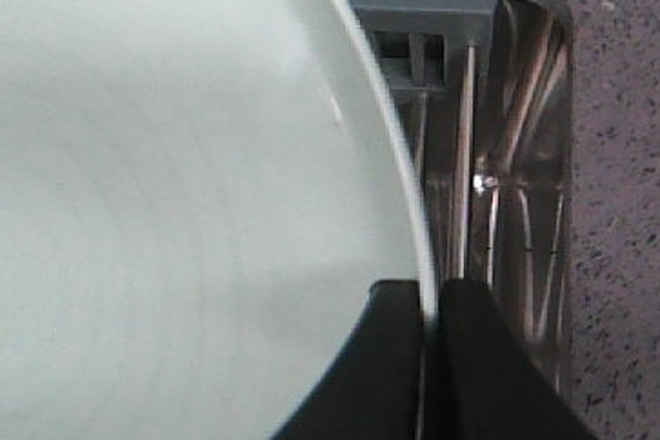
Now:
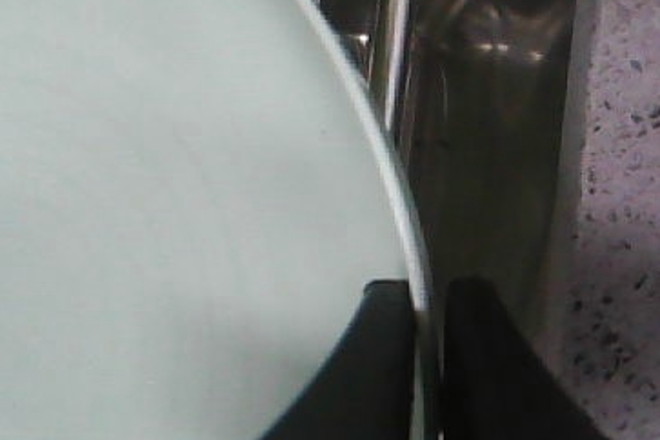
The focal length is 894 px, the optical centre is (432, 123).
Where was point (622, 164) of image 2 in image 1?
[592, 156]
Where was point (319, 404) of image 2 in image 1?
on the gripper
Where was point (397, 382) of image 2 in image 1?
on the gripper
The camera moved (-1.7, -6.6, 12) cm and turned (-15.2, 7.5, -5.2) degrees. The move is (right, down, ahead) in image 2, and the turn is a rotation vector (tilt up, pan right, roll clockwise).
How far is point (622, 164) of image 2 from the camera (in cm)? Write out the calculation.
In image 1: (592, 156)
Lens distortion: small
Corrected for the turn = (592, 156) rotated by (15.2, -7.5, 5.2) degrees = (482, -74)
Shift in y = -74 - 164 = -238 px
Pixels from centre = -74 - 123 = -197 px
Depth = (focal length · move down - pixels from centre · move ahead) / shift = (894 · (-6.6) - (-197) · 12) / (-238) = (-5900.4 - (-2364)) / (-238) = -3536.4 / (-238) = 14.9 cm
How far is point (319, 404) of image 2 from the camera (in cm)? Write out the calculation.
In image 1: it moves with the camera, so can't triangulate
Depth by eye ≈ 8.4 cm
